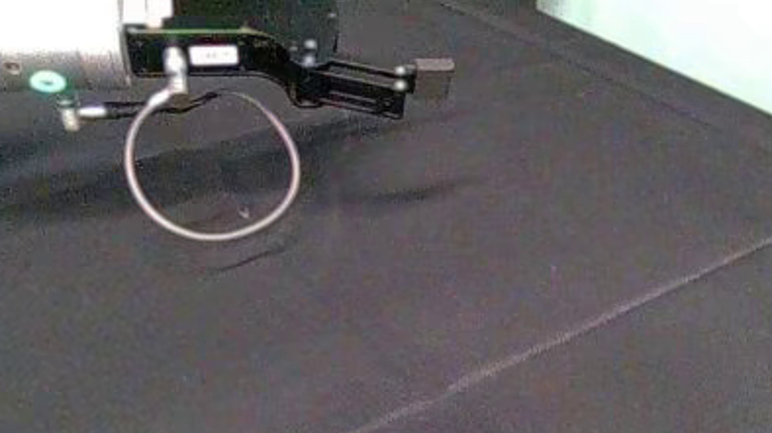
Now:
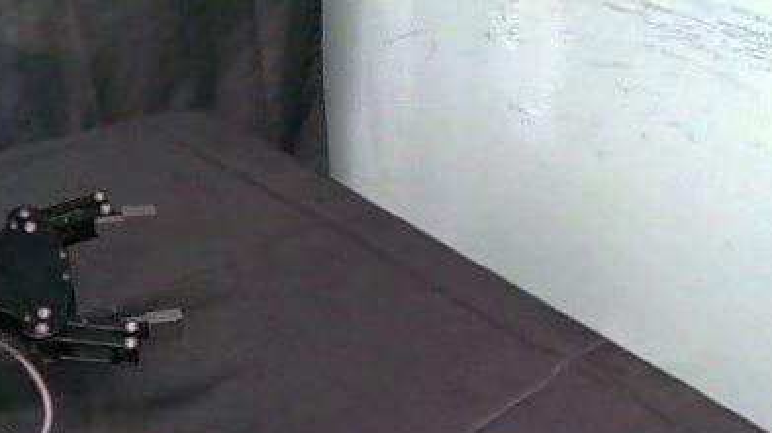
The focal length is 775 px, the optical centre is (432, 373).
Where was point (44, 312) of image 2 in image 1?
[310, 44]
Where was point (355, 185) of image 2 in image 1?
hidden
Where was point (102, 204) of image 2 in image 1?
out of view
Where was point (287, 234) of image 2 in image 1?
[521, 64]
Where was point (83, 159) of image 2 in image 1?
out of view
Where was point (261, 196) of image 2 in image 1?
[490, 33]
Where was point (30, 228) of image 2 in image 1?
out of view
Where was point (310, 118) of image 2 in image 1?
out of view
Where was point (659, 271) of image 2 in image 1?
out of view
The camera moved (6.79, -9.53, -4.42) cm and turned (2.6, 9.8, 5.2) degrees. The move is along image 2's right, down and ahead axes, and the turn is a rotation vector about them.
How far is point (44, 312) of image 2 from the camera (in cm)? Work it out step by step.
Match in image 1: (310, 44)
Lens distortion: small
With the camera's turn undone = (310, 44) rotated by (-2.6, -9.8, -5.2) degrees = (144, 90)
Parallax in y = 90 - 312 = -222 px
Pixels from centre = 90 - 373 = -283 px
Depth = (focal length × move down - pixels from centre × move ahead) / parallax = (775 × (-9.53) - (-283) × (-4.42)) / (-222) = (-7385.75 - 1250.86) / (-222) = -8636.61 / (-222) = 38.9 cm
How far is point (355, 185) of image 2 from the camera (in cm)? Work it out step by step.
Match in image 1: hidden, so can't triangulate
Depth ≈ 121.8 cm
